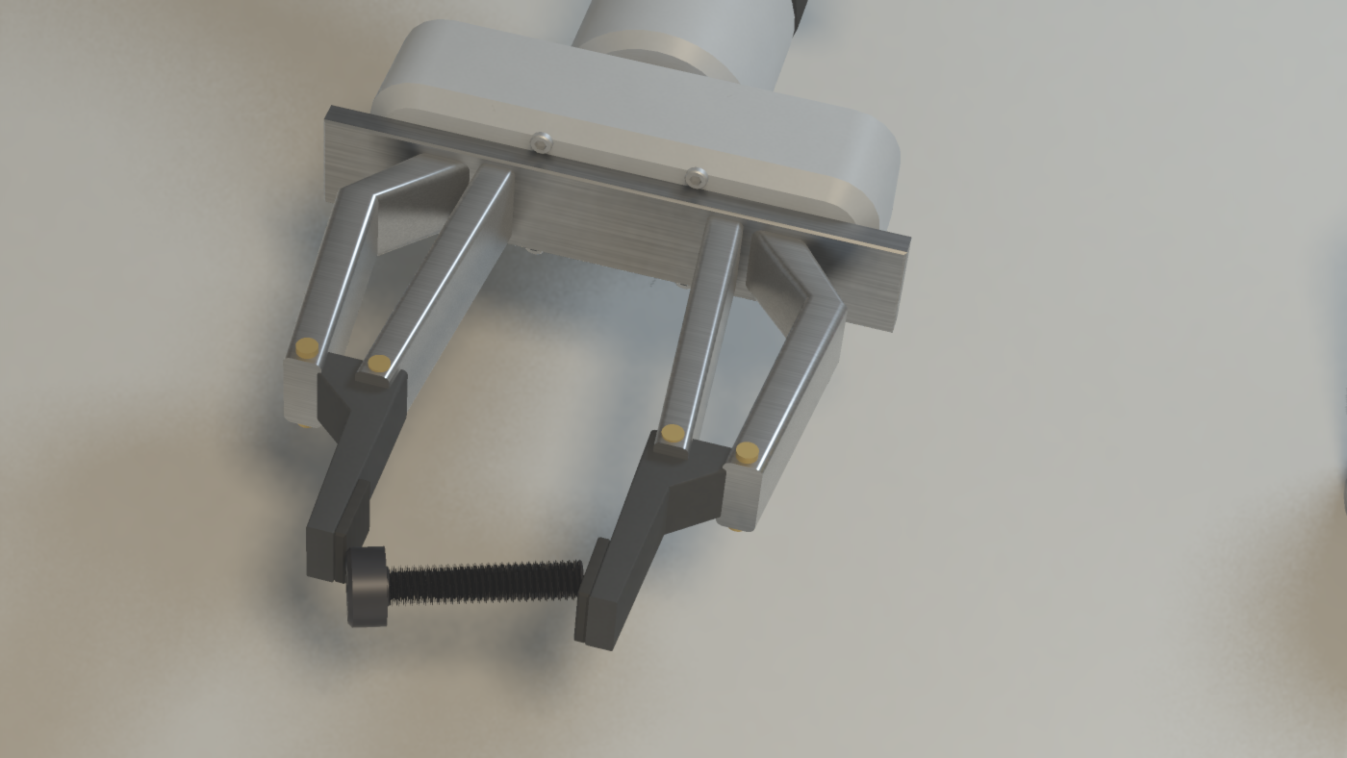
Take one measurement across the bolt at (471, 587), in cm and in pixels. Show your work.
Real span ~ 4.4 cm
Edge pixels: (346, 587), (578, 587)
Span in the image = 578 - 346 = 232 px
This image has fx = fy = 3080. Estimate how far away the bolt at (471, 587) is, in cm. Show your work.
Depth = focal length * real span / span in the image = 3080 * 4.4 / 232 = 58.4 cm
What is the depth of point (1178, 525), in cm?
74.3
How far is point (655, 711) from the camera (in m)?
0.677
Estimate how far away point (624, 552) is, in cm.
58.2
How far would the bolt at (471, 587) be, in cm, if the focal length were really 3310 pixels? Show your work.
Depth = focal length * real span / span in the image = 3310 * 4.4 / 232 = 62.8 cm
